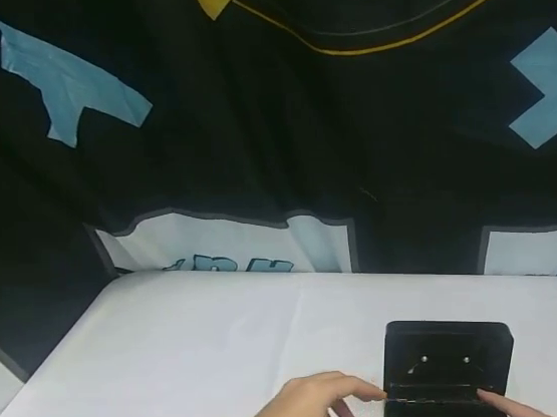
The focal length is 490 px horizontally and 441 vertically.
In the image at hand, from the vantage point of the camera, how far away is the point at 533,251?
640 mm

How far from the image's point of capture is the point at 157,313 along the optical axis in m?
0.697

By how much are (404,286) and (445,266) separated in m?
0.069

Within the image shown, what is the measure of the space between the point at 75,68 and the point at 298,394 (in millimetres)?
428

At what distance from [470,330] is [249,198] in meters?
0.347

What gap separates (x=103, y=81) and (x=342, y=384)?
16.83 inches

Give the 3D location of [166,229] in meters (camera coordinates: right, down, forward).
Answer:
(-0.148, 0.034, 0.731)

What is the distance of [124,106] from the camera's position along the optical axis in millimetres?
600

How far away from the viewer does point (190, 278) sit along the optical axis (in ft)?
2.507

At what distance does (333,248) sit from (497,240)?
9.34 inches

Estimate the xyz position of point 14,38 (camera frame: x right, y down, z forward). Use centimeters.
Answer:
(-23.1, -17.2, 52.6)

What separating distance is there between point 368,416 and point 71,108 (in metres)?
0.476

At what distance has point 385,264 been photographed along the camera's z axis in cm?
70.7

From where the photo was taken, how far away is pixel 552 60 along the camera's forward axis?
1.512 feet

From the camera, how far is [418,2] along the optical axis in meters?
0.453

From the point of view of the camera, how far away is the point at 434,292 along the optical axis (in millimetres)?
665

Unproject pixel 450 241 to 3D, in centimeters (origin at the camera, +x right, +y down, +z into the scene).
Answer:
(23.6, 5.0, 64.8)

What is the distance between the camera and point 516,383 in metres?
0.507
